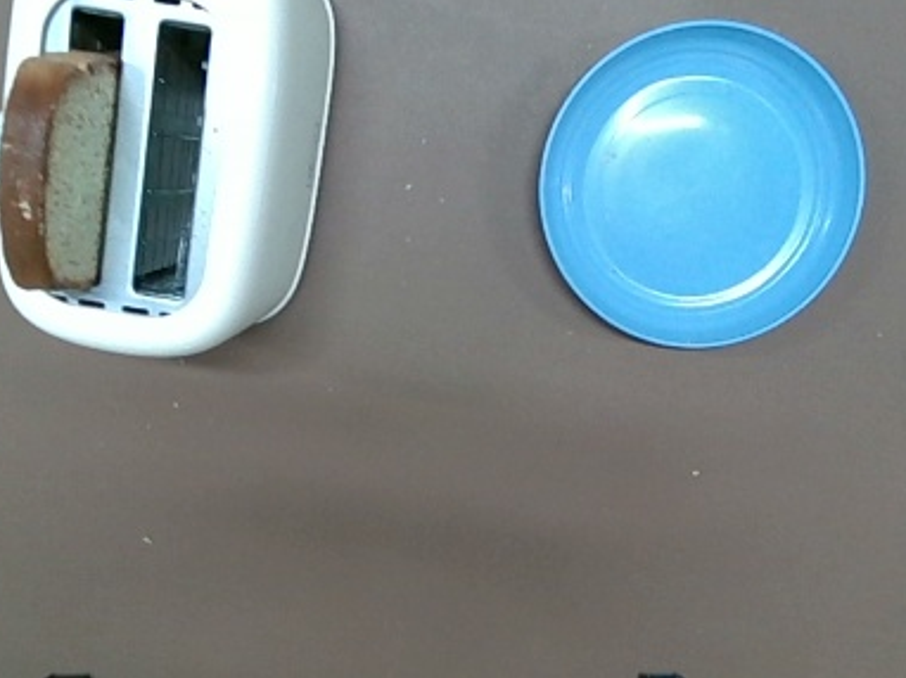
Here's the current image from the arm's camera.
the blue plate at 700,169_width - 8 in.
